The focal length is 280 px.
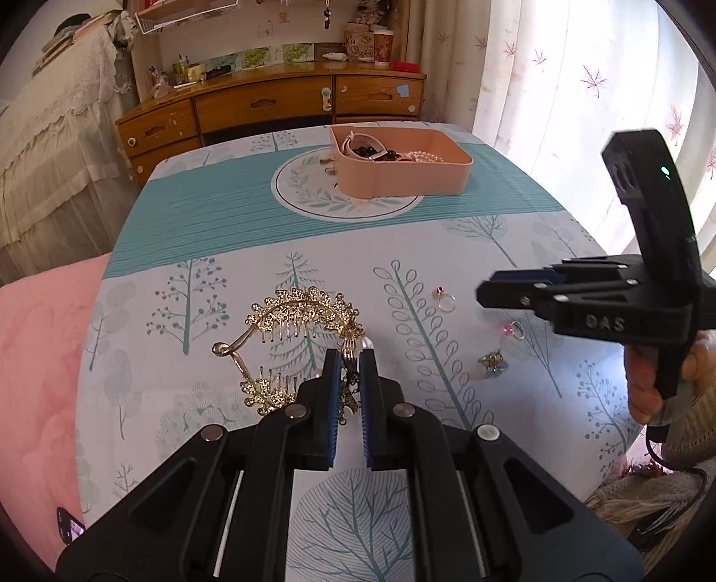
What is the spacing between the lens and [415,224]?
11.11 inches

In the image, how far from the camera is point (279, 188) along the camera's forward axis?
0.323 metres

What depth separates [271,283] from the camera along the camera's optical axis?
0.744 ft

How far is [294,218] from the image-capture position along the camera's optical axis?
0.283 meters

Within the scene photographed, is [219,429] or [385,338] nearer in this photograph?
[219,429]

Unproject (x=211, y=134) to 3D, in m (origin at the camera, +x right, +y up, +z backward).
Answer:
(-0.504, 0.527, -0.800)

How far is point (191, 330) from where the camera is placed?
19.4 centimetres

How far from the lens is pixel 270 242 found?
0.259 meters

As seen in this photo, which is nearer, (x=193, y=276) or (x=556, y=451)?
(x=556, y=451)

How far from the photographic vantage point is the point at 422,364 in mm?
183

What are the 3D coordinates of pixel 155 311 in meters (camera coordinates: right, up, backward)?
(-0.178, -0.028, -0.202)

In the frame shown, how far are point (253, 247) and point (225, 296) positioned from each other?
0.061 metres

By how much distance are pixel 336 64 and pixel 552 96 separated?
0.869m

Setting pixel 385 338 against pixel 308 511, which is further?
pixel 385 338

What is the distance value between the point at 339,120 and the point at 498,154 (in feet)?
2.100

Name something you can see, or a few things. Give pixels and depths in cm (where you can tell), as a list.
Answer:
- wooden dresser (268,108): 78.2 cm
- pink tray (402,176): 29.4 cm
- pink cushion (40,358)
- pink-stone ring (512,330)
- small gold earring (492,360): 17.9 cm
- gold comb hairpiece (295,313): 14.8 cm

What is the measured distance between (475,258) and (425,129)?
0.240 meters

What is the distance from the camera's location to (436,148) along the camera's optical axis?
0.384 meters
